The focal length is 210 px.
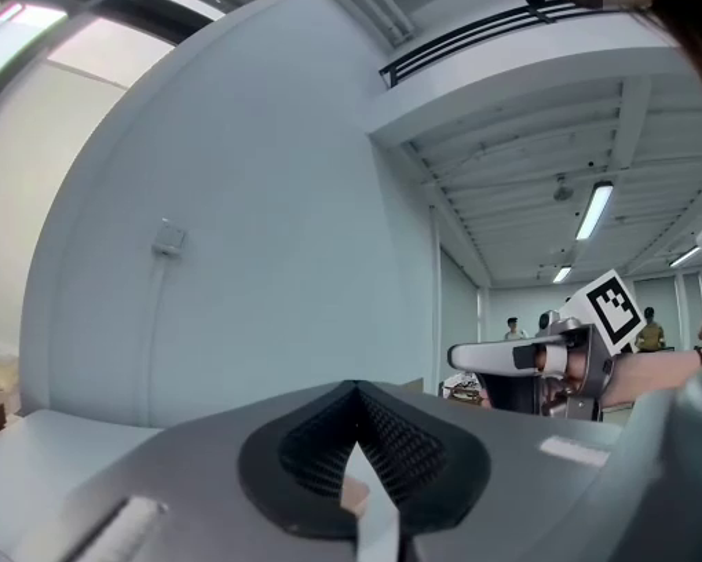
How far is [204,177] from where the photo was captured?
54.6cm

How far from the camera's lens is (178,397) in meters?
0.438

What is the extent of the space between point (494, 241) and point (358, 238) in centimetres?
309.0

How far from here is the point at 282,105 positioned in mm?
781

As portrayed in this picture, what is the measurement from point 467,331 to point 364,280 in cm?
340.1

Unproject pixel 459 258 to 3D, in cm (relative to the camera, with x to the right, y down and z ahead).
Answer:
(186.6, -39.1, 332.6)

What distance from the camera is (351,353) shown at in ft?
3.222

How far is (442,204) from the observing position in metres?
2.101

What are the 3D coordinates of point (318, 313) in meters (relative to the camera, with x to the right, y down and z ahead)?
(-0.136, 0.136, 0.859)

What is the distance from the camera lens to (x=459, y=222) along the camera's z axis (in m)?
2.570

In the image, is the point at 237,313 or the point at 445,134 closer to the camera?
the point at 237,313

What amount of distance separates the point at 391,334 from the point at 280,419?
126.8cm

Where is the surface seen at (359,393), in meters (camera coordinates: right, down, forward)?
(0.005, 0.059, 0.101)

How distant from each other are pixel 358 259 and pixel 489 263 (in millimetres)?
4059

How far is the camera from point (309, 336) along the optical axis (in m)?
0.809

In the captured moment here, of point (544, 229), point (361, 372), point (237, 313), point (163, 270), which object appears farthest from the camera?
point (544, 229)

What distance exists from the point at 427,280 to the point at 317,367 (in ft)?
4.443

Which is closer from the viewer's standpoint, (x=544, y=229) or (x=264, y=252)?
(x=264, y=252)

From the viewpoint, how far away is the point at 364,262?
1125 millimetres

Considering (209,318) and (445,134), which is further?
(445,134)

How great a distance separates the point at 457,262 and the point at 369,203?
9.396 feet

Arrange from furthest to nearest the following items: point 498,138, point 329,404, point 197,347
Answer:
point 498,138 → point 197,347 → point 329,404

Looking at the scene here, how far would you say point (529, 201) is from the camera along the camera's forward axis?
196.1cm
